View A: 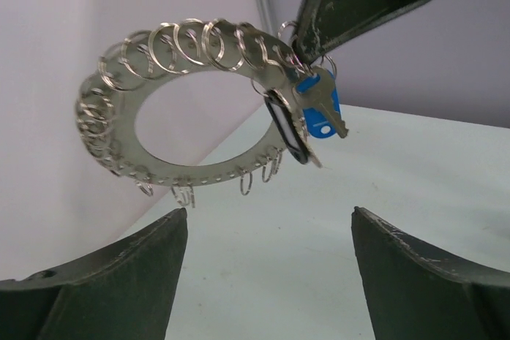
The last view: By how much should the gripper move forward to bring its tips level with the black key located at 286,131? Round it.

2 in forward.

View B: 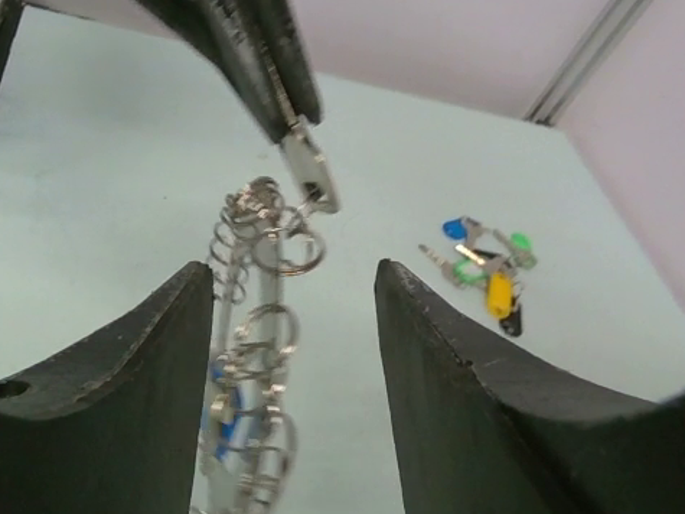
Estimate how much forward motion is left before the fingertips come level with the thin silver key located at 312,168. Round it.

1 in more.

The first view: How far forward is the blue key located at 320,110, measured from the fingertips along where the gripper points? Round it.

3 in forward.

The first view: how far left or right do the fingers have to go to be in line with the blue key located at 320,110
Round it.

Roughly 1 in to the right for the blue key located at 320,110.

